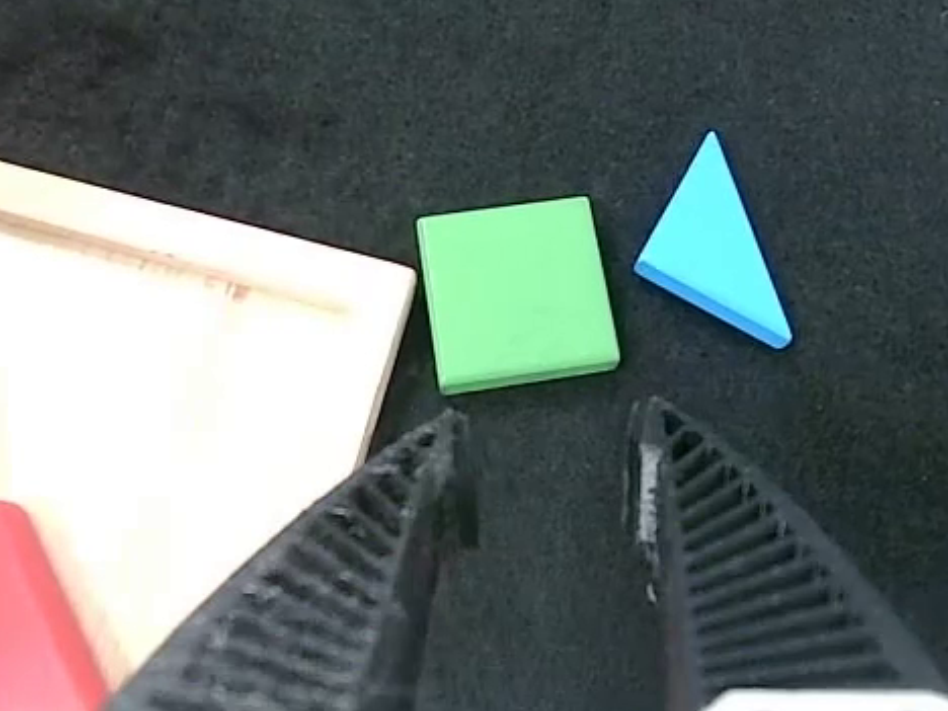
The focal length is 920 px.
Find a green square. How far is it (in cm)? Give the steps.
Position in the image: (515, 292)
Edge pixels: (427, 307), (604, 281)
Size in pixels = √((604 − 427)² + (307 − 281)²) = 179 px
Physical size ≈ 3.5 cm
Depth = focal length × physical size / size in pixels = 920 × 3.5 / 179 = 18.0 cm
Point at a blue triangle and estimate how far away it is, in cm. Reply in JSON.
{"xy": [701, 254], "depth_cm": 18.5}
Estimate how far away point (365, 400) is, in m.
0.178
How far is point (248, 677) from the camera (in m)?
0.083
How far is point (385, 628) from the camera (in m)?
0.090
